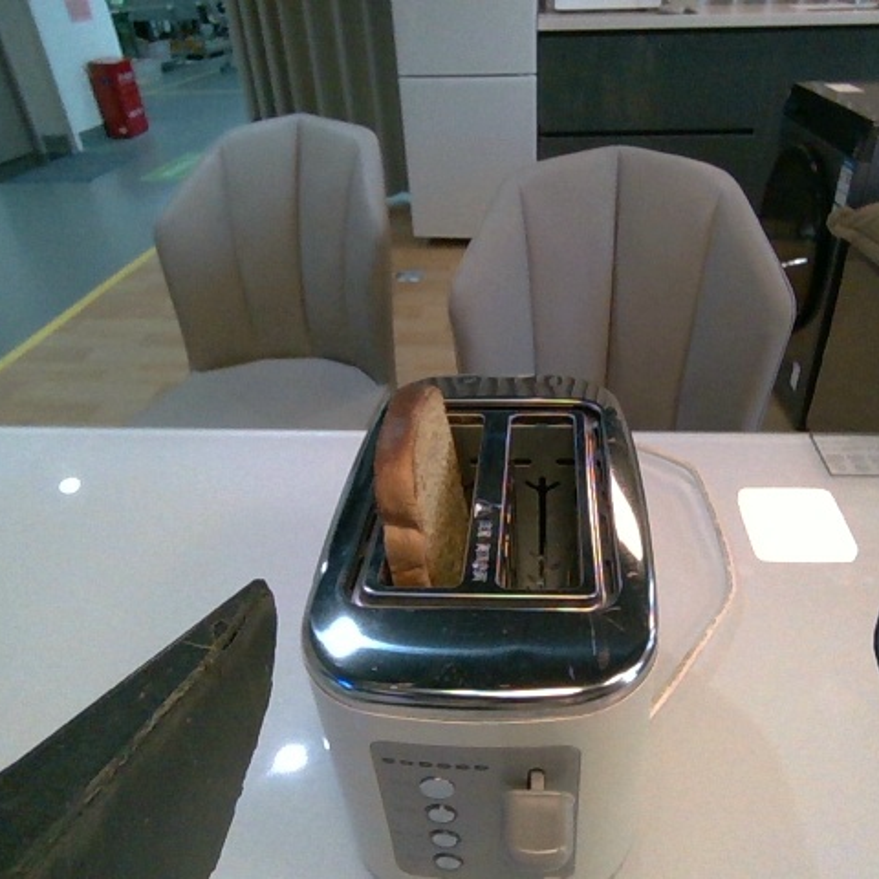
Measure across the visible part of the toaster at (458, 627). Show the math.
Real span ≈ 14.3 cm
Edge pixels: (304, 627), (656, 627)
Apparent span = 656 − 304 = 352 px
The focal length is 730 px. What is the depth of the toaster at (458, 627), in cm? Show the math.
Depth = focal length × real span ÷ apparent span = 730 × 14.3 ÷ 352 = 29.7 cm
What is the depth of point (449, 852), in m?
0.319
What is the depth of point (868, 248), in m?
1.613
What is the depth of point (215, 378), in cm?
147.7
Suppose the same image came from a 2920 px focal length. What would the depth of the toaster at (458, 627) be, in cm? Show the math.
Depth = focal length × real span ÷ apparent span = 2920 × 14.3 ÷ 352 = 118.6 cm
